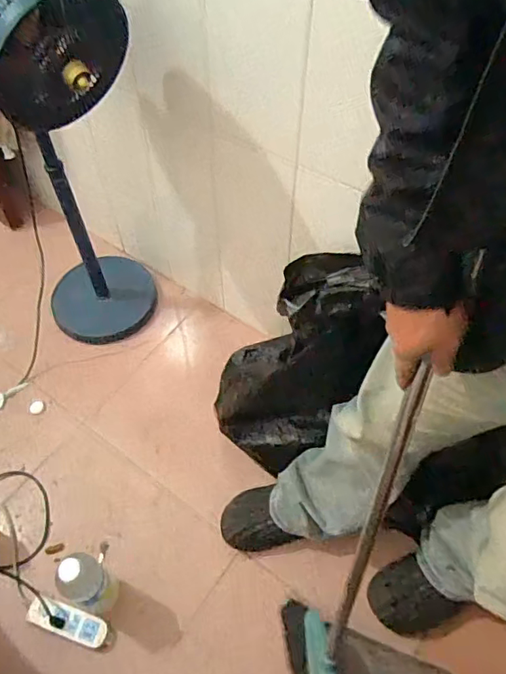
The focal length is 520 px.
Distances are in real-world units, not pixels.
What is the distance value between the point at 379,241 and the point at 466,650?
2.889ft

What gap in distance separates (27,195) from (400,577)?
1335 mm

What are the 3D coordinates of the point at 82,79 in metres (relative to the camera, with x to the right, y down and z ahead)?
(-0.259, -0.392, 0.770)

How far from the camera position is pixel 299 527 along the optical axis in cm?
103.7

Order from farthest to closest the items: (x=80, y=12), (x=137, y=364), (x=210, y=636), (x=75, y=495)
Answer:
(x=137, y=364)
(x=75, y=495)
(x=210, y=636)
(x=80, y=12)

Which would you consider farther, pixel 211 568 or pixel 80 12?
pixel 211 568

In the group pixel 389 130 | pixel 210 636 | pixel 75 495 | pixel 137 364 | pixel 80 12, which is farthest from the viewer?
pixel 137 364

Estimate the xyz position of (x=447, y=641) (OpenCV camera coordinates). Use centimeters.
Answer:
(35.4, 55.6, 99.6)

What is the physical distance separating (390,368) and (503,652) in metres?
0.648

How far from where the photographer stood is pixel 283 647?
1030 millimetres

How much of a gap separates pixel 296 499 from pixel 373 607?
0.241 metres

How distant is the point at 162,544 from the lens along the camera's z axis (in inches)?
43.24

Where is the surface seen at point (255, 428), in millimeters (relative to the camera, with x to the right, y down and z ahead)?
(2, 190, 1105)

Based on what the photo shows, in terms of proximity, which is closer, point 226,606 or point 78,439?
point 226,606

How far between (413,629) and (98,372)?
893 millimetres

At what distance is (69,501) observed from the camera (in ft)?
3.731

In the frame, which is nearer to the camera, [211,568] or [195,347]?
[211,568]

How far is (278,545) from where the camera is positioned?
1.111 metres

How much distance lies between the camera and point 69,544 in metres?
1.095

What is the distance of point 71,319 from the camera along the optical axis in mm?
1368

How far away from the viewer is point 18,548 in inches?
43.20

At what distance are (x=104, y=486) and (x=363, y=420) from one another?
0.659 meters

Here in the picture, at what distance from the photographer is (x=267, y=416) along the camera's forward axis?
109.6cm
